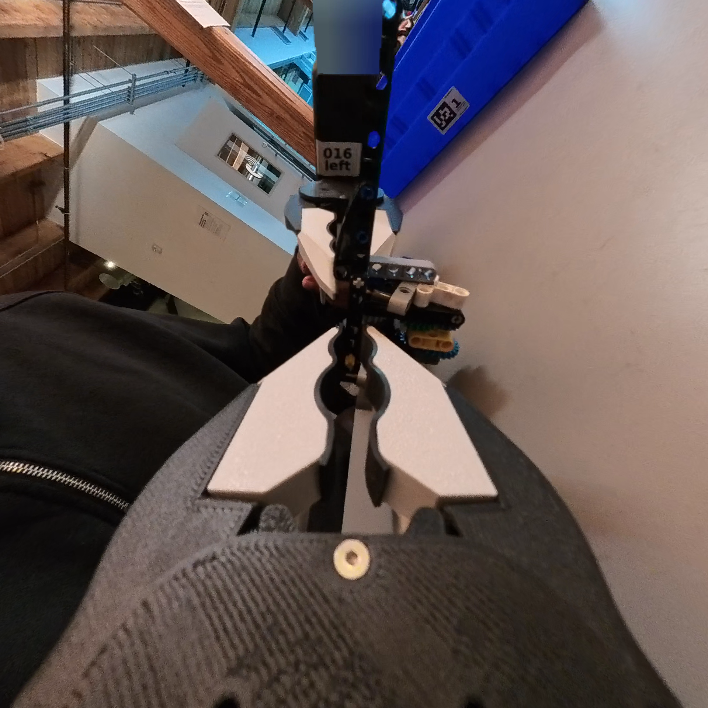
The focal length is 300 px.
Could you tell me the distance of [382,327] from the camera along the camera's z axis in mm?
144

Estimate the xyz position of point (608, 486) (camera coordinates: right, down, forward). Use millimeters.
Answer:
(82, 43, 96)

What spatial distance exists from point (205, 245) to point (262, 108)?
294.9 centimetres

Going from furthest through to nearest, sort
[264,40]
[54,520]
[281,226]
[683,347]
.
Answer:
1. [264,40]
2. [281,226]
3. [54,520]
4. [683,347]

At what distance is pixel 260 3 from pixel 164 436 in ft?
24.902

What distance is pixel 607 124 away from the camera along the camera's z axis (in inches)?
6.83

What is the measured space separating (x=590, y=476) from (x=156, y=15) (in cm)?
216.2

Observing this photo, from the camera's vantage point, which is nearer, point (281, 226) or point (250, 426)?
point (250, 426)

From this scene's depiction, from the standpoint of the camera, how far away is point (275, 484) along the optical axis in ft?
0.214

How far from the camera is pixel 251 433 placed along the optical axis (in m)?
0.078

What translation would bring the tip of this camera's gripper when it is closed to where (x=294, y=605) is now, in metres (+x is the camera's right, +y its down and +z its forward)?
(-0.009, 0.052, -0.108)

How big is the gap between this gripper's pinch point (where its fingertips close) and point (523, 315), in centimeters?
9.0

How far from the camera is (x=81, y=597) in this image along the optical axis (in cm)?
16.7

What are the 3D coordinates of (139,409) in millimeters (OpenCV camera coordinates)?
(-183, 48, 254)

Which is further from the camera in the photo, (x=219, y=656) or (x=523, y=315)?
(x=523, y=315)

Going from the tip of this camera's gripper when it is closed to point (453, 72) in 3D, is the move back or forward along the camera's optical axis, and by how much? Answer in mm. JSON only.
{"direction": "forward", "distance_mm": 167}

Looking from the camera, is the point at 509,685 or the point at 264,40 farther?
the point at 264,40

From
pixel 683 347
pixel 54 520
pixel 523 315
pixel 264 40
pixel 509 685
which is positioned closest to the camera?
pixel 509 685

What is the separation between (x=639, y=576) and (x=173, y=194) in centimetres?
467.2

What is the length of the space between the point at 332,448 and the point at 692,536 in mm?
97

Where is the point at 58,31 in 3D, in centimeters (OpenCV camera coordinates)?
(-257.8, -281.3, 259.1)

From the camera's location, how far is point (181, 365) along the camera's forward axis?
31.8 cm

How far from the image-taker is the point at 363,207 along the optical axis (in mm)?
114

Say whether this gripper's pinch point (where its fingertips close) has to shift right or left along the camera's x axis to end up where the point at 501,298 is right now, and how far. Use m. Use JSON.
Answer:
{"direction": "right", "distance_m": 0.087}

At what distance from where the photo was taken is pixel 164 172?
348.4cm

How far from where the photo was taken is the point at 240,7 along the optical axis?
4.490 meters
